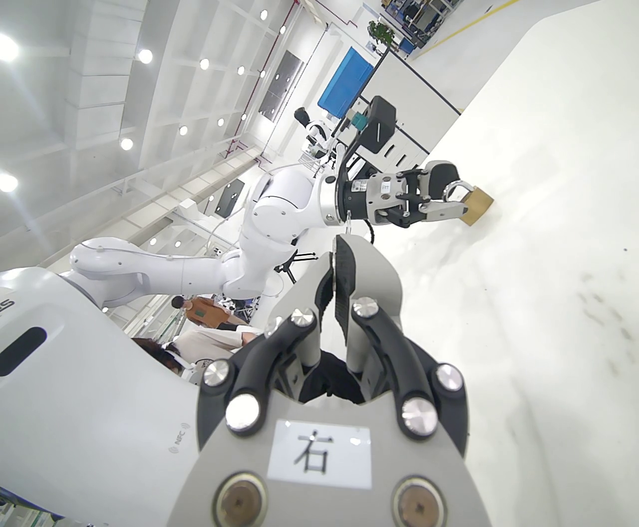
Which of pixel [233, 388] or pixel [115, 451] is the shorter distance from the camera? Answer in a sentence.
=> Of pixel [233, 388] and pixel [115, 451], the lower depth value goes to pixel [233, 388].
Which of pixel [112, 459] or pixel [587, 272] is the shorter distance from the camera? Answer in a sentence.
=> Of pixel [112, 459] and pixel [587, 272], the lower depth value goes to pixel [587, 272].
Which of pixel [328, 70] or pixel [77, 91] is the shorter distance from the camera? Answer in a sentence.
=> Of pixel [328, 70] and pixel [77, 91], the lower depth value goes to pixel [77, 91].
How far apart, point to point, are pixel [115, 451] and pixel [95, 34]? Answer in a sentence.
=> The 3D distance between pixel [115, 451] and pixel [95, 34] comes to 390.9cm.
